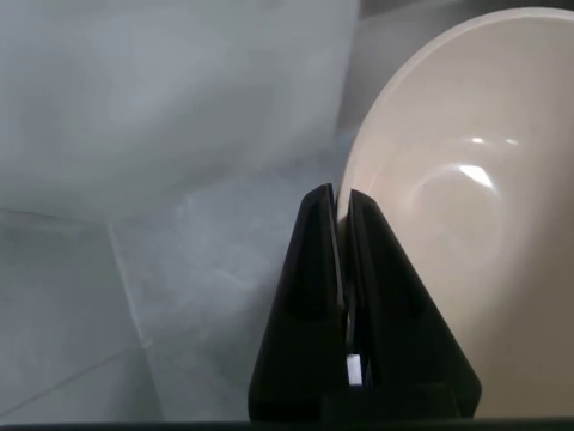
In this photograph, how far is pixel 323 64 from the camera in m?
0.357

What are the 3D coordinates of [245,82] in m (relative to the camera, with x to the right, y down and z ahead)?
(-0.035, -0.116, 0.343)

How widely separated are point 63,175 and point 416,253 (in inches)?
14.47

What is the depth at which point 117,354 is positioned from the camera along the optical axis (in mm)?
634

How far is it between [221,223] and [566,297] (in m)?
0.623

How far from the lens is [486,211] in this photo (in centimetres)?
17.5

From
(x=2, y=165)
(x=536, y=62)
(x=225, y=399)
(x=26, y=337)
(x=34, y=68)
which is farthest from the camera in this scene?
(x=225, y=399)

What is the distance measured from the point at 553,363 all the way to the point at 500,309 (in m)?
0.029

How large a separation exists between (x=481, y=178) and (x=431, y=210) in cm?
2.8

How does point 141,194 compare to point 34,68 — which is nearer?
point 34,68

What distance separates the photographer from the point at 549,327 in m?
0.163

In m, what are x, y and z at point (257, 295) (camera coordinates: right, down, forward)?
(-0.053, 0.147, 0.727)

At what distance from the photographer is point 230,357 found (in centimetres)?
72.2

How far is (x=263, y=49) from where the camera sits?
29.8 cm

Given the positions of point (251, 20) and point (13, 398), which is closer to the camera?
point (251, 20)

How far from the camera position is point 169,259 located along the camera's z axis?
2.396 feet

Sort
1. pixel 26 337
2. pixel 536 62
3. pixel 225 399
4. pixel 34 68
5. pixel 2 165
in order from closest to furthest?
pixel 536 62 → pixel 34 68 → pixel 2 165 → pixel 26 337 → pixel 225 399

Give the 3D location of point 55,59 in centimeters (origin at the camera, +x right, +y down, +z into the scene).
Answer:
(-13.5, -9.1, 23.5)

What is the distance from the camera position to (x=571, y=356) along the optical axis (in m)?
0.153

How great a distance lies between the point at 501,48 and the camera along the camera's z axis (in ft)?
0.444

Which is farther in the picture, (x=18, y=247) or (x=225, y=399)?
(x=225, y=399)

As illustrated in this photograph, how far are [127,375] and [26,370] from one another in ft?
0.705

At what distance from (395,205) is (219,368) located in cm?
64.5
